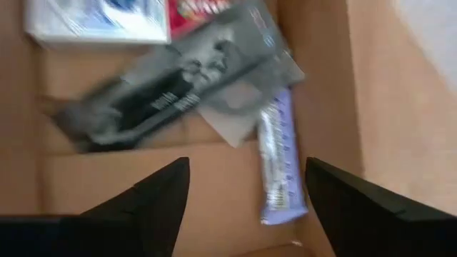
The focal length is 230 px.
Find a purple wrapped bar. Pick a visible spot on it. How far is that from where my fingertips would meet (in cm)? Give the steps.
Where the fingertips would meet: at (249, 167), depth ≈ 10.9 cm
Purple wrapped bar: at (278, 160), depth ≈ 20.7 cm
Ahead = object depth - fingertip depth = 20.7 - 10.9 = 9.8 cm
Right of the fingertips ≈ 3.5 cm
Down from the fingertips ≈ 1.1 cm
Distance = √(ahead² + right² + down²) = √(9.8² + 3.5² + 1.1²) = 10.5 cm
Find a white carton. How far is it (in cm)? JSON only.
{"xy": [96, 20], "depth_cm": 17.3}
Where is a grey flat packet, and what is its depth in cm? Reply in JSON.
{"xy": [178, 85], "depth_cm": 19.6}
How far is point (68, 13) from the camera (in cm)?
16.9
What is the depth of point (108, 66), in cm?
19.0
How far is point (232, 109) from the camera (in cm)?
20.8
